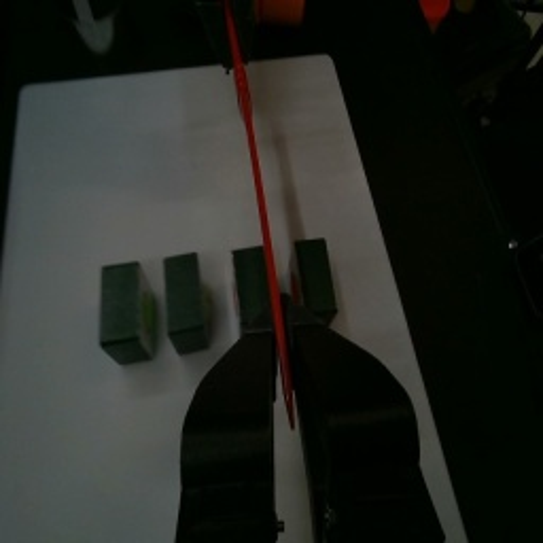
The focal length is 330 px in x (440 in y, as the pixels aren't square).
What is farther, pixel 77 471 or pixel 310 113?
pixel 310 113

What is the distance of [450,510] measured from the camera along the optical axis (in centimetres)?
19.6

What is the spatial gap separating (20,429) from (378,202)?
0.26 metres

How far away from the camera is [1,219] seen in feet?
0.77

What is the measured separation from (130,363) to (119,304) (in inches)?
1.51

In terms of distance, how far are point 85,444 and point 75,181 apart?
14.3 cm

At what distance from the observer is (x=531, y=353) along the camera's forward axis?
23.1 cm

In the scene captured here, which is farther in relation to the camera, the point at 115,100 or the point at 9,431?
the point at 115,100

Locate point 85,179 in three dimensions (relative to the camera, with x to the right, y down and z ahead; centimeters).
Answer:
(-14.0, -5.3, 24.7)

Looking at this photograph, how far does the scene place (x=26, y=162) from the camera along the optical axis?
0.25m

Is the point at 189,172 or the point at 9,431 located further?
the point at 189,172

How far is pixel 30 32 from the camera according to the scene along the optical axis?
0.29 m

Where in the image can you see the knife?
(251, 149)

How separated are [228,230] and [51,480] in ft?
0.51

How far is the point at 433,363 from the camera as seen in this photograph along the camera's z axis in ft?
0.73

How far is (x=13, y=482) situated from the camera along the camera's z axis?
18.5 cm

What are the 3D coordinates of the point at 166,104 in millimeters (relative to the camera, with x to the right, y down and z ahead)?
(-87, -104, 272)

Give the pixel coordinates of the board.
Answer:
(88,191)

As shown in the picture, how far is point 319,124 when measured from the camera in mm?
277
